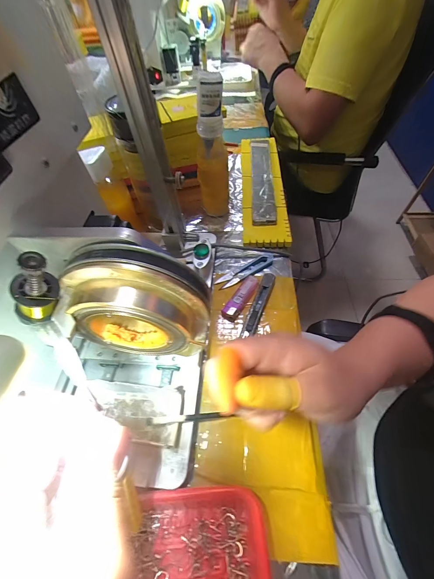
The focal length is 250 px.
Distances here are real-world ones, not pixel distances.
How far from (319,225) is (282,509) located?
3.268 feet

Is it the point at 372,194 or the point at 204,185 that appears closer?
the point at 204,185

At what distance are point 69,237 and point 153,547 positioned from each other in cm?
28.5

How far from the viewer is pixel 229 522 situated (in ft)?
0.790

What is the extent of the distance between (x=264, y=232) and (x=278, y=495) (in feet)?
1.179

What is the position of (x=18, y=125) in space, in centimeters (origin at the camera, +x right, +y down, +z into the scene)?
(-16.1, -13.3, 20.7)

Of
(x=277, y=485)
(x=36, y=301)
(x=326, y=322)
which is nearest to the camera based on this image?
(x=36, y=301)

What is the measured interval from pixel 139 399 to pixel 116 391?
0.032 meters

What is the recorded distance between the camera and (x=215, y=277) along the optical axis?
1.344 ft

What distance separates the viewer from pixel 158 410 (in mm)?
284

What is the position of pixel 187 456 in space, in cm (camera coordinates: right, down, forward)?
(-3.0, 17.2, 26.3)

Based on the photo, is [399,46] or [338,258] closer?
[399,46]

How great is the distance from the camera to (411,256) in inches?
54.71

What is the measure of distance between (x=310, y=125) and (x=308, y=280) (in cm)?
80.9

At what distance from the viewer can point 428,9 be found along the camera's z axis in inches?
22.44

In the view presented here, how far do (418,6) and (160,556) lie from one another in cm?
100.7

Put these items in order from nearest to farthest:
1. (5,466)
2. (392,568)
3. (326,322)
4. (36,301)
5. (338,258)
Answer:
(5,466)
(36,301)
(392,568)
(326,322)
(338,258)

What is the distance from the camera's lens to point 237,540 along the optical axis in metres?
0.233

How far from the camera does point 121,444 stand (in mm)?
130

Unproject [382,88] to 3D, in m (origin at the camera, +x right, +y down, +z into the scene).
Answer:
(0.425, -0.514, 0.652)

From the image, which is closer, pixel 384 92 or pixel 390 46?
pixel 390 46

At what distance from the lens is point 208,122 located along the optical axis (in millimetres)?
364

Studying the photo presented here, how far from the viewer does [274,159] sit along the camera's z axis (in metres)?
0.571
